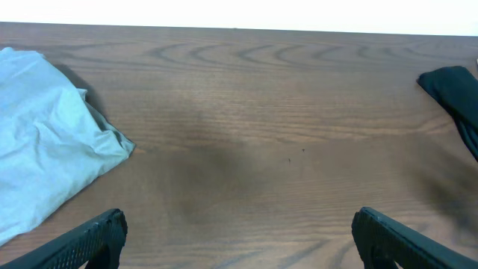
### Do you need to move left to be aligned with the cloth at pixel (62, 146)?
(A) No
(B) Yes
(B)

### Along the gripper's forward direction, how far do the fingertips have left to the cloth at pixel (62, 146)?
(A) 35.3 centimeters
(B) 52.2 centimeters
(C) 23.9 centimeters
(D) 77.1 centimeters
(C)

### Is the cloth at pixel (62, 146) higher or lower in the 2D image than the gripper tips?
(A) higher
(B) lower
(A)

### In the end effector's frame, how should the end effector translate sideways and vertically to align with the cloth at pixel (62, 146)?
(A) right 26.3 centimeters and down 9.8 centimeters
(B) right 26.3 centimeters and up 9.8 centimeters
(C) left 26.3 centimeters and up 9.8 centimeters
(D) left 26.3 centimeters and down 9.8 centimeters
(D)

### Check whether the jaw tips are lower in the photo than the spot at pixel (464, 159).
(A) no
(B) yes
(B)

